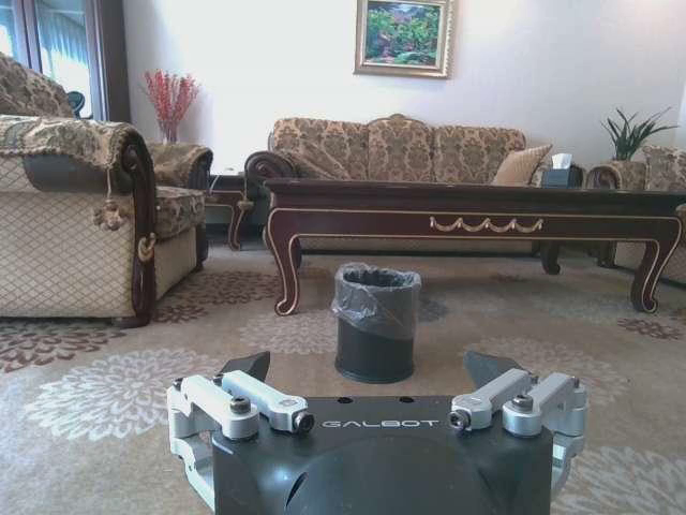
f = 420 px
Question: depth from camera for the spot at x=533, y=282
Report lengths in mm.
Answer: 2276 millimetres

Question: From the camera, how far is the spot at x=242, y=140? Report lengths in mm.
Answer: 3528 millimetres

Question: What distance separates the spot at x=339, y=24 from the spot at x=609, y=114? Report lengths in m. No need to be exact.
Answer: 2.52 metres

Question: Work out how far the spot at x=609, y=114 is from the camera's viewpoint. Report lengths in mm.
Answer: 3756 millimetres

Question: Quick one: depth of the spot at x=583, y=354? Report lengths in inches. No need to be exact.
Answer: 53 inches

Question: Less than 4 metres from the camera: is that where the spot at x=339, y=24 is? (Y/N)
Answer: Y

